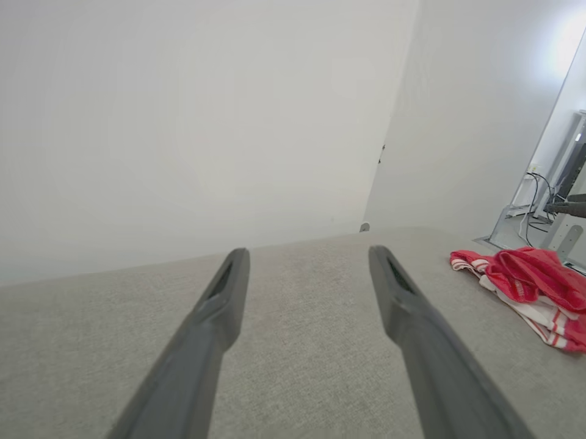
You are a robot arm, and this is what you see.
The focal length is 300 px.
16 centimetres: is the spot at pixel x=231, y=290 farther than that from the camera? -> No
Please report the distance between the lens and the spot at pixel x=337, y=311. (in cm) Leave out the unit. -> 31.3
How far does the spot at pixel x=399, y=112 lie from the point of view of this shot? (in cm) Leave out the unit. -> 69.2
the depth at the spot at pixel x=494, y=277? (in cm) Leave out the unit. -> 37.7
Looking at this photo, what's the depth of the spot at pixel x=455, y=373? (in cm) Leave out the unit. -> 5.9
